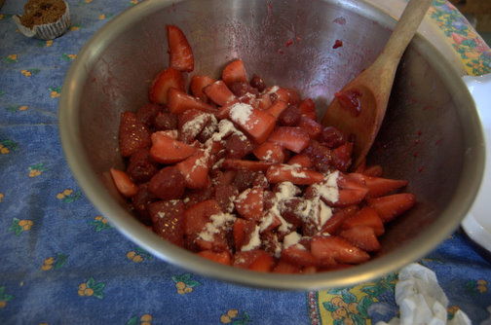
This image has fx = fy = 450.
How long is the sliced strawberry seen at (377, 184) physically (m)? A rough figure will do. 0.04
